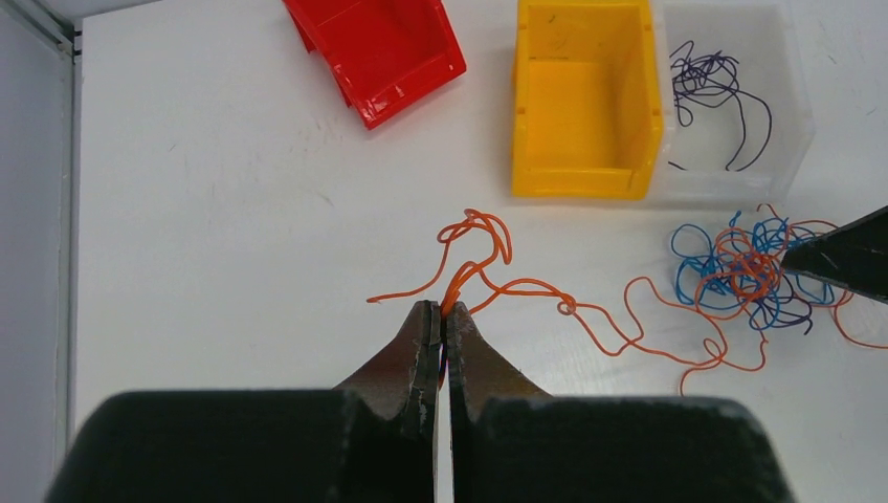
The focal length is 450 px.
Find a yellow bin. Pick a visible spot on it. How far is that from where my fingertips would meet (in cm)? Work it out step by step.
Where the fingertips would meet: pixel (443, 310), depth ≈ 14.9 cm
Yellow bin: pixel (586, 138), depth ≈ 45.7 cm
Ahead = object depth - fingertip depth = 45.7 - 14.9 = 30.8 cm
Right of the fingertips ≈ 14.3 cm
Down from the fingertips ≈ -13.6 cm
Distance = √(ahead² + right² + down²) = √(30.8² + 14.3² + (-13.6)²) = 36.6 cm
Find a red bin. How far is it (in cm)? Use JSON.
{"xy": [383, 41], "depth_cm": 50.8}
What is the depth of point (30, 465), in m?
0.418
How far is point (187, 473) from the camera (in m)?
0.029
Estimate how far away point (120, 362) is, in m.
0.430
